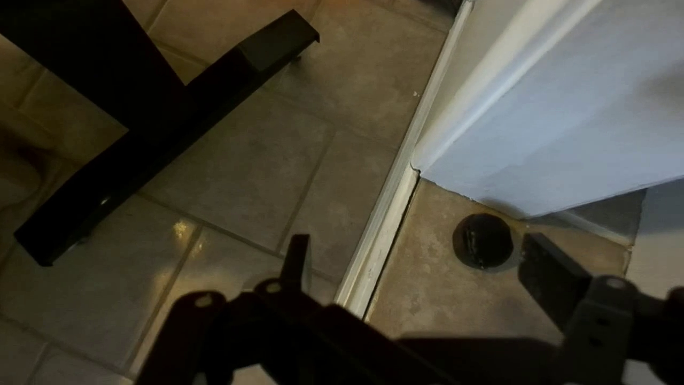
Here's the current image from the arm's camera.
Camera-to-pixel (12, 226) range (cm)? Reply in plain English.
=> Pixel (12, 226) sits about 74.5 cm away.
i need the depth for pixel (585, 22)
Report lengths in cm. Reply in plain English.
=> Pixel (585, 22) sits about 16.4 cm away.
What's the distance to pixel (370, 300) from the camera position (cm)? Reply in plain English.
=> I'd estimate 41.7 cm.
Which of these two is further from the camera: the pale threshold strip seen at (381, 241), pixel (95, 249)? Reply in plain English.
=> That would be pixel (95, 249).
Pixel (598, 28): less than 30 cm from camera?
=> Yes.
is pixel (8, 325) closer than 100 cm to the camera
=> Yes.
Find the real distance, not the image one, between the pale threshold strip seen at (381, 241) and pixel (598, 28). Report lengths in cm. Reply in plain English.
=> Roughly 30.5 cm in a straight line.
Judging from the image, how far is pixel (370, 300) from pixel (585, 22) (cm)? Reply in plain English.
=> 32.1 cm
